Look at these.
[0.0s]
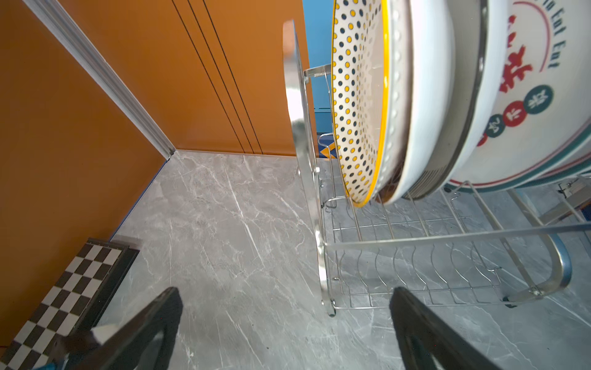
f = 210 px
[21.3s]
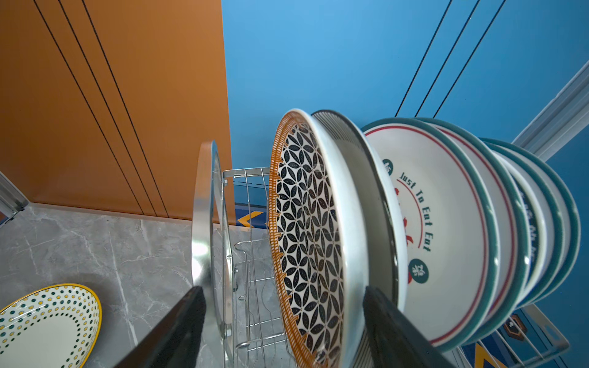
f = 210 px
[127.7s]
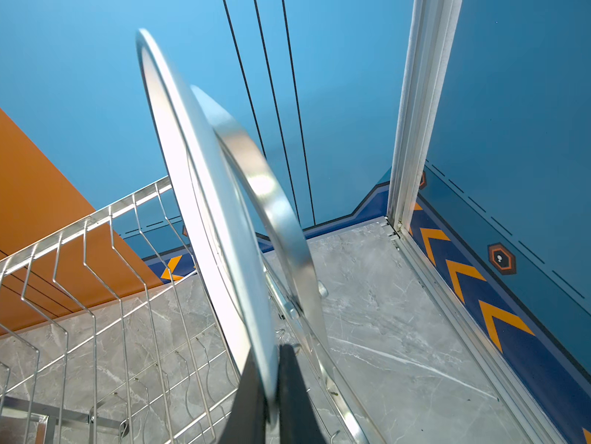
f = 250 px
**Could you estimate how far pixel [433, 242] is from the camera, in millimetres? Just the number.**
540

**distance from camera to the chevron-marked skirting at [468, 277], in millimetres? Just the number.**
467

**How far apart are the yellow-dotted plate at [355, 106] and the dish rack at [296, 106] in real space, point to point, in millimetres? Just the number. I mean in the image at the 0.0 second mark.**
140

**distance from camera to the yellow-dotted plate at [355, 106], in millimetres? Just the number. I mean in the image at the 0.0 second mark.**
267

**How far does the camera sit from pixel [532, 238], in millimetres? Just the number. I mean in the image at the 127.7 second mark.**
331

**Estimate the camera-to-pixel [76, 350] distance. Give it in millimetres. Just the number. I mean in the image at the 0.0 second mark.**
183

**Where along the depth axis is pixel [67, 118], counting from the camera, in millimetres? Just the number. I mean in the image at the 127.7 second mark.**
323

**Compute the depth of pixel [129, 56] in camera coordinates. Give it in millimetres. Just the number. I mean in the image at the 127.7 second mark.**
300

